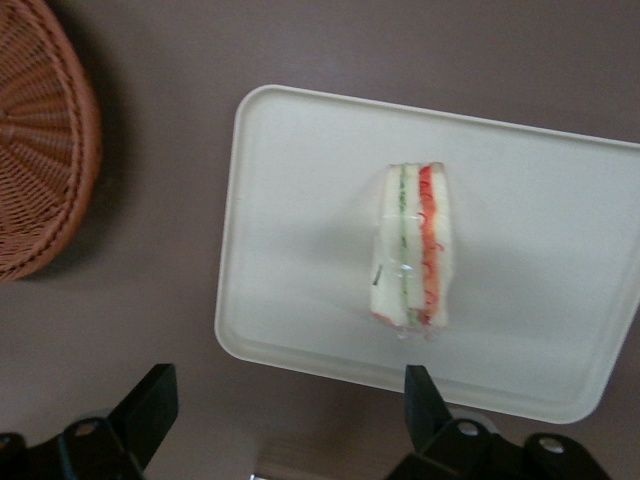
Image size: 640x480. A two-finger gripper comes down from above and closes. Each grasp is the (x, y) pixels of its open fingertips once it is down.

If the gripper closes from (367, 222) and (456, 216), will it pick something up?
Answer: Yes

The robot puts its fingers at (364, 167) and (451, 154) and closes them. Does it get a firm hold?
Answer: No

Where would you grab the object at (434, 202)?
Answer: [[361, 244], [459, 249]]

